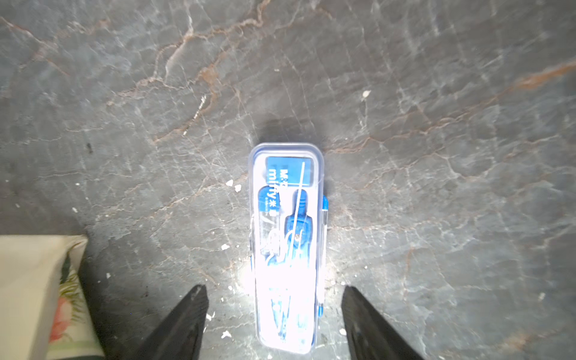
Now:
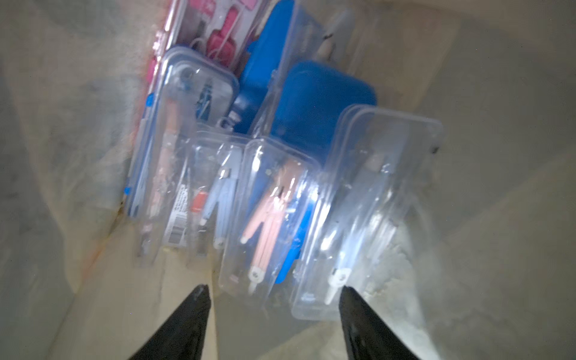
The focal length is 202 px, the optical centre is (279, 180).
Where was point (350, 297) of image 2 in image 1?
on the gripper
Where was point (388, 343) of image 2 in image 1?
on the gripper
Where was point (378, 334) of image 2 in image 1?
on the gripper
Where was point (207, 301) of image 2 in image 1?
on the gripper
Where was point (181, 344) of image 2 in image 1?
on the gripper
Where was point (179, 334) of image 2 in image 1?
on the gripper
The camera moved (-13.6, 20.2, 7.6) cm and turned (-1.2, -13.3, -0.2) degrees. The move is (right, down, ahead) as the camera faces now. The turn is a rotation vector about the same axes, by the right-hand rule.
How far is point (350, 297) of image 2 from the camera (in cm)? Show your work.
Same point in image 1: it moves with the camera, so can't triangulate
Depth by eye ~ 8.6 cm
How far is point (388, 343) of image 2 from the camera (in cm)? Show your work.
Same point in image 1: it moves with the camera, so can't triangulate
Depth by eye ~ 6.2 cm
